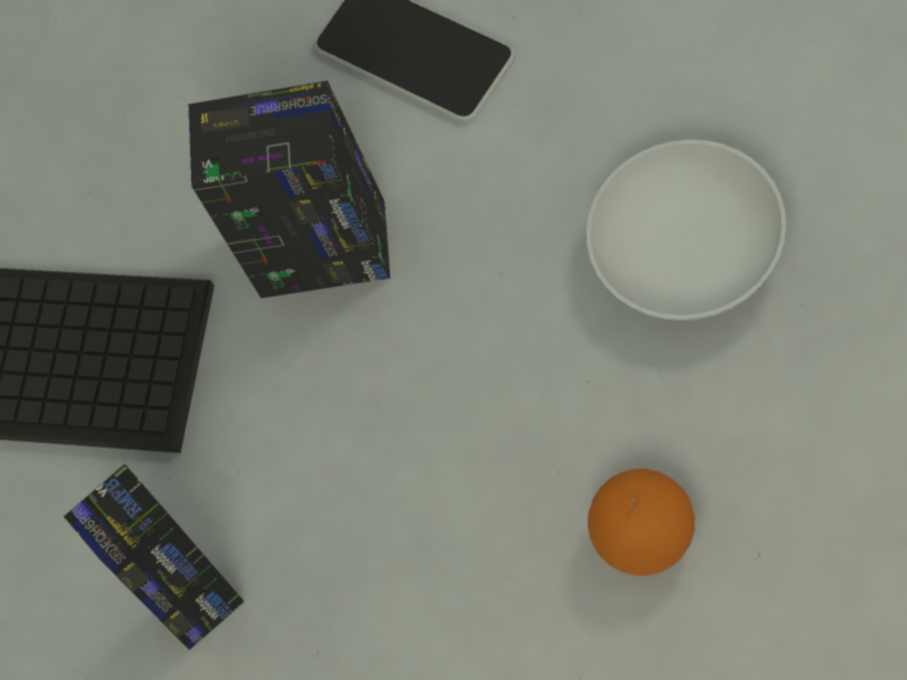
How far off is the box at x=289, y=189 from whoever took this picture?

5.3 feet

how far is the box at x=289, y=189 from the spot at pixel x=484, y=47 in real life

0.8 feet

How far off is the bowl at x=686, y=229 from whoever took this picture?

5.6 feet

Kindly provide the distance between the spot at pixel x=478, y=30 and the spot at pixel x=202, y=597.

1.6 feet

